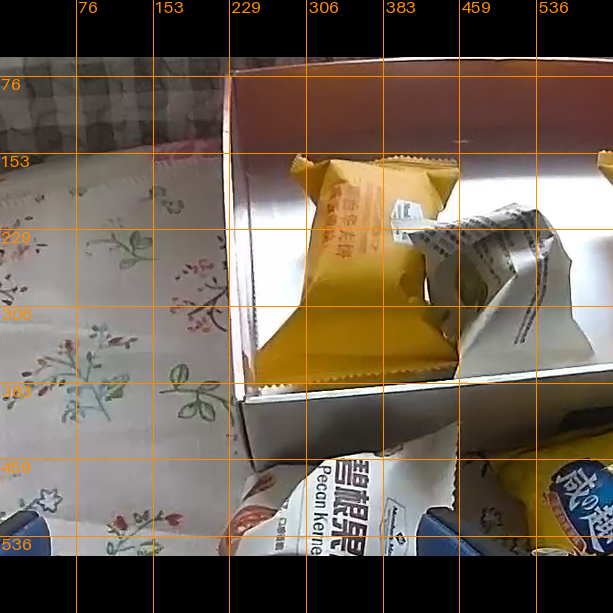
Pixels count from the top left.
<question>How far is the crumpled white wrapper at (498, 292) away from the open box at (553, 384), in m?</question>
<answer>Just about 0.037 metres.</answer>
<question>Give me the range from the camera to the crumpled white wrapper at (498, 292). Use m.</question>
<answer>It's roughly 0.222 metres from the lens.</answer>
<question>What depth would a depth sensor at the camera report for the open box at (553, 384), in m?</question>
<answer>About 0.202 metres from the camera.</answer>
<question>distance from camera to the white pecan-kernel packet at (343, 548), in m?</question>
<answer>Estimated at 0.169 metres.</answer>
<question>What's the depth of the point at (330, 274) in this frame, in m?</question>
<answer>0.236 metres or so.</answer>
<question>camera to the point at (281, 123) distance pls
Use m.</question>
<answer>The depth is 0.338 metres.</answer>
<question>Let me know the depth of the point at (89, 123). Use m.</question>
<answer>Roughly 0.348 metres from the viewpoint.</answer>
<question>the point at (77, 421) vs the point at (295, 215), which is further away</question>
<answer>The point at (295, 215) is farther.</answer>
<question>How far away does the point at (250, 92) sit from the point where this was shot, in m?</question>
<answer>0.328 metres.</answer>
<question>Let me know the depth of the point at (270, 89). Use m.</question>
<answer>0.328 metres, roughly.</answer>
